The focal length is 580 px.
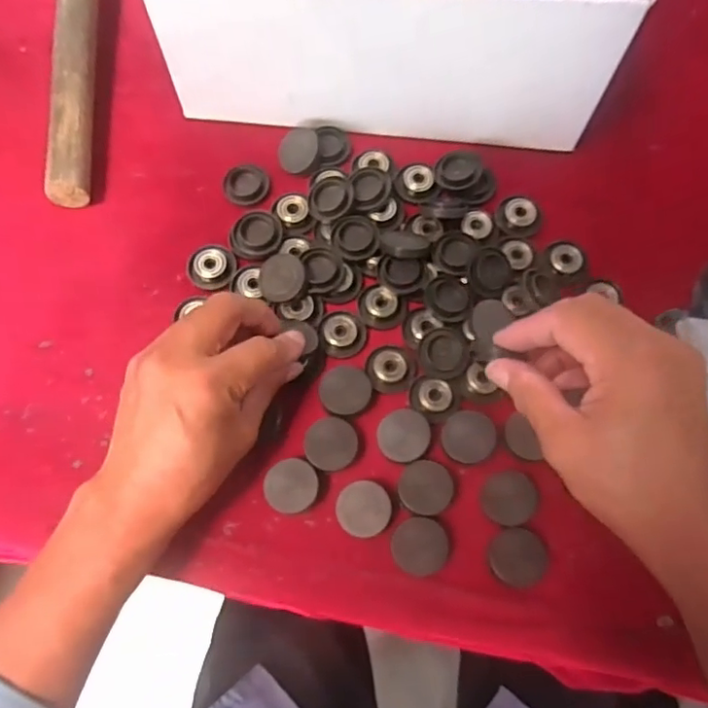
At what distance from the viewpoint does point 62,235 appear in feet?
1.390

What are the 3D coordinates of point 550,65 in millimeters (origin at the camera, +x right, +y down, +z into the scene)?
(123, -179, 376)

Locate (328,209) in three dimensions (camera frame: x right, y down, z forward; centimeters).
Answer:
(-1.8, -9.9, 41.0)

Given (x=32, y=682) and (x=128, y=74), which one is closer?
(x=32, y=682)

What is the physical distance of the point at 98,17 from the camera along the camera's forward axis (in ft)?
1.540

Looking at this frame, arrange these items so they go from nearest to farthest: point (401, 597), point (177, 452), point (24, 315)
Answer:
point (177, 452) < point (401, 597) < point (24, 315)

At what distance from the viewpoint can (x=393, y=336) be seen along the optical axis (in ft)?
1.283

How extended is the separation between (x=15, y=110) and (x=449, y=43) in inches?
12.94

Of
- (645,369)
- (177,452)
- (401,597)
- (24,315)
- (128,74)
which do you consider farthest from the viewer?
(128,74)

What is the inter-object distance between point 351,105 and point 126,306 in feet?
0.695

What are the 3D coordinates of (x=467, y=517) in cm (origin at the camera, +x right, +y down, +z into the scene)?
(7.0, 10.1, 35.0)

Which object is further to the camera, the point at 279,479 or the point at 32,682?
the point at 279,479

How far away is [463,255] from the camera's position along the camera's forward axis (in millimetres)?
400

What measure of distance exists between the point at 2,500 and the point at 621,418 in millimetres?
367

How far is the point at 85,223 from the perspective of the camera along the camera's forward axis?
0.424 metres

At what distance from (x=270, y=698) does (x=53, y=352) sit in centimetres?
32.3

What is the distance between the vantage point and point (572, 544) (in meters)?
0.342

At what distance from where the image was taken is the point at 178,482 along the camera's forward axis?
29.1 centimetres

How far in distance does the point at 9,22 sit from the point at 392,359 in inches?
16.30

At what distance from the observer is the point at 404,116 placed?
431mm

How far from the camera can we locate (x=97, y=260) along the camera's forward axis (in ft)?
1.369

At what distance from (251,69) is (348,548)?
314 mm

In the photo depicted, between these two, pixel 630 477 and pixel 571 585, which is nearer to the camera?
pixel 630 477
